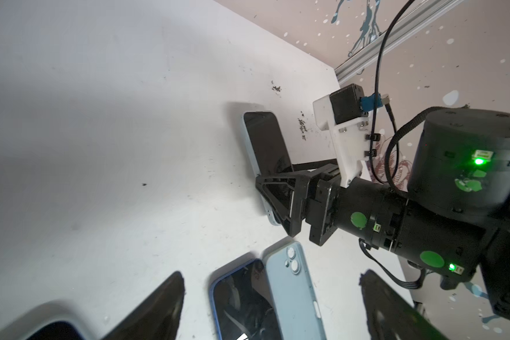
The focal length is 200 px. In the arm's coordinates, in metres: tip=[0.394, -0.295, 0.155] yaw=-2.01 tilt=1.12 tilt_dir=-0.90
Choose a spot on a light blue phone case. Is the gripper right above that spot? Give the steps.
Light blue phone case: pixel (293, 296)
Where the gripper would land: (173, 277)
Gap right in the picture ≈ 0.166 m
Gap up in the picture ≈ -0.022 m
Picture right, in the arm's axes = (cos(yaw), sin(yaw)) = (cos(-2.01), sin(-2.01)) = (-0.425, -0.905)
Picture up, in the arm's axes = (-sin(yaw), cos(yaw)) = (0.905, -0.425)
Move = gap right × picture right + gap up × picture up = 0.166 × (-0.425, -0.905) + (-0.022) × (0.905, -0.425) = (-0.090, -0.141) m
Goal = tip + move = (0.394, -0.295) + (-0.090, -0.141) = (0.304, -0.436) m
Distance to move = √((-0.090)² + (-0.141)²) = 0.167 m
Lined up (within 0.02 m)? 0.167 ≥ 0.02, so no
